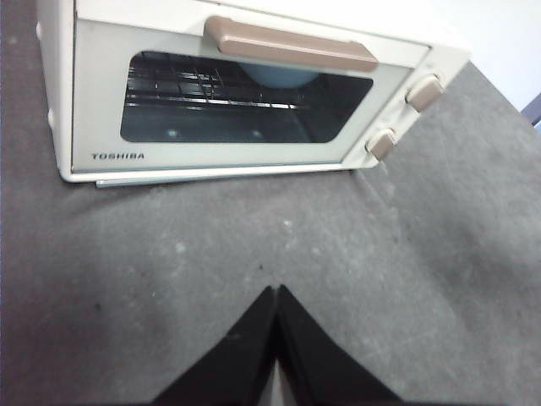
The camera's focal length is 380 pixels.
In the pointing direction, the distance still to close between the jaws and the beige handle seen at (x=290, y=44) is 173 millimeters.
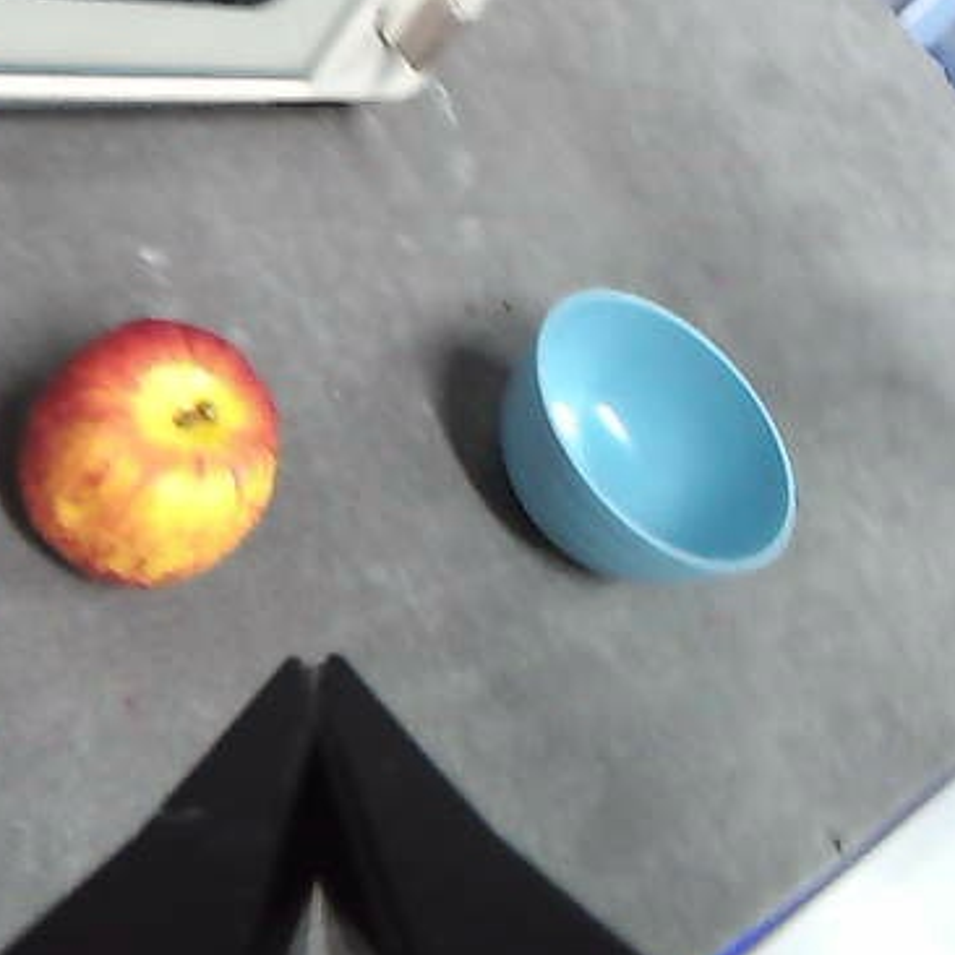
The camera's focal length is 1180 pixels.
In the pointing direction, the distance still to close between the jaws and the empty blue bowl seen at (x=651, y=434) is 362 millimeters.
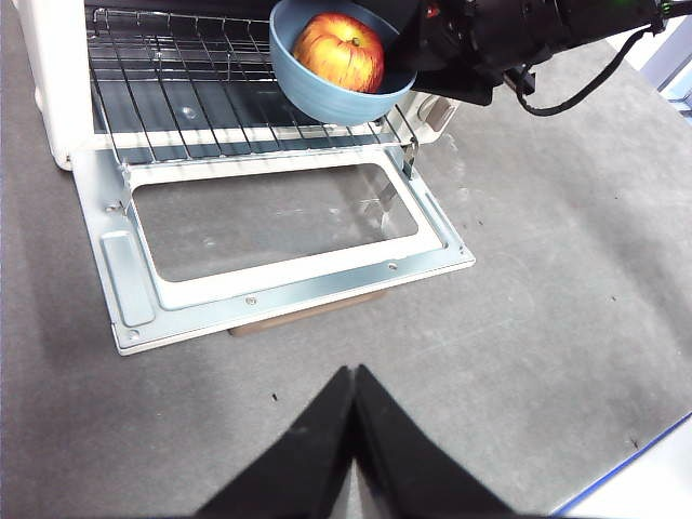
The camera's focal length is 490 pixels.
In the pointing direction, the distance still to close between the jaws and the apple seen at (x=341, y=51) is 287 millimeters.
